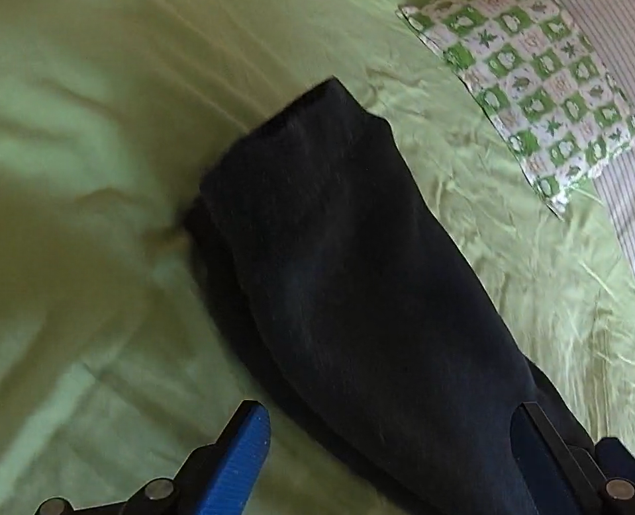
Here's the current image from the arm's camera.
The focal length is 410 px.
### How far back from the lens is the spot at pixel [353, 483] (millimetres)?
143 millimetres

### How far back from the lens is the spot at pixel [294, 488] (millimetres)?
128 millimetres

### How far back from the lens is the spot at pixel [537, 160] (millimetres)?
471 millimetres

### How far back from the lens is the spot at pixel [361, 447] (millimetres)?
138 millimetres

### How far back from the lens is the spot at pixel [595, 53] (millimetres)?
424 millimetres

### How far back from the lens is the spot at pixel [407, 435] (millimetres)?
148 millimetres

